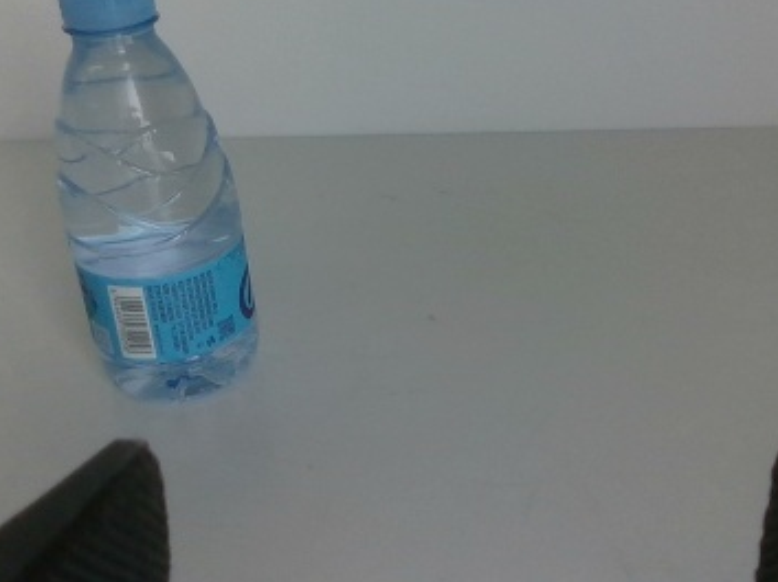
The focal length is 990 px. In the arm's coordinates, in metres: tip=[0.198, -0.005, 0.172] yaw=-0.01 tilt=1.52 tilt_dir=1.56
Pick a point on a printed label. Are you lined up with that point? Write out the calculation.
Printed label: pixel (163, 319)
Where the gripper would land, going straight down: below the image
Gap right in the image ≈ -0.110 m
Gap up in the image ≈ 0.246 m
Image right, in the arm's axes = (cos(yaw), sin(yaw)) = (cos(-0.01), sin(-0.01)) = (1.000, -0.010)
Image up, in the arm's axes = (-sin(yaw), cos(yaw)) = (0.010, 1.000)
Move = gap right × image right + gap up × image up = -0.110 × (1.000, -0.010) + 0.246 × (0.010, 1.000) = (-0.108, 0.247) m
Goal = tip + move = (0.198, -0.005) + (-0.108, 0.247) = (0.090, 0.242) m
Distance to move = √((-0.108)² + 0.247²) = 0.270 m
Lined up (within 0.02 m)? 0.270 ≥ 0.02, so no
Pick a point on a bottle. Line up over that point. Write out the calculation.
Bottle: pixel (148, 198)
Where the gripper would land, going straight down: below the image
Gap right in the image ≈ -0.107 m
Gap up in the image ≈ 0.244 m
Image right, in the arm's axes = (cos(yaw), sin(yaw)) = (cos(-0.01), sin(-0.01)) = (1.000, -0.010)
Image up, in the arm's axes = (-sin(yaw), cos(yaw)) = (0.010, 1.000)
Move = gap right × image right + gap up × image up = -0.107 × (1.000, -0.010) + 0.244 × (0.010, 1.000) = (-0.105, 0.245) m
Goal = tip + move = (0.198, -0.005) + (-0.105, 0.245) = (0.093, 0.240) m
Distance to move = √((-0.105)² + 0.245²) = 0.267 m
Lined up before moving (within 0.02 m)? 0.267 ≥ 0.02, so no
